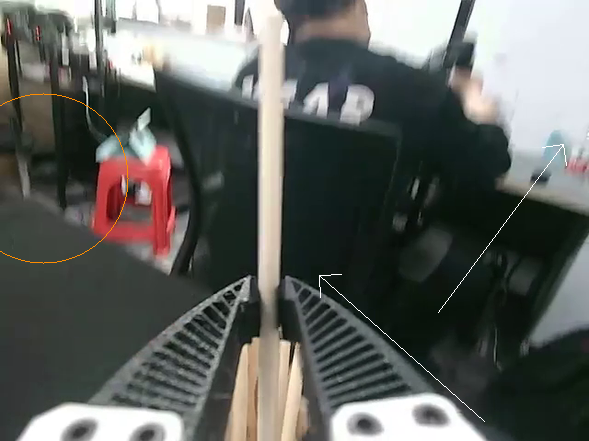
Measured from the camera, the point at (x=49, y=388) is 12.9 in away.
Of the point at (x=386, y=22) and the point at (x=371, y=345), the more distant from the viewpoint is the point at (x=386, y=22).
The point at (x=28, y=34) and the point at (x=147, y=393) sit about 81.7 in from each other.
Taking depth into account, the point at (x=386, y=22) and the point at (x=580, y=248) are 45.6 in apart.
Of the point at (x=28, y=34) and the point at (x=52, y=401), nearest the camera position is the point at (x=52, y=401).
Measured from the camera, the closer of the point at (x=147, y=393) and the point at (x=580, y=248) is the point at (x=147, y=393).
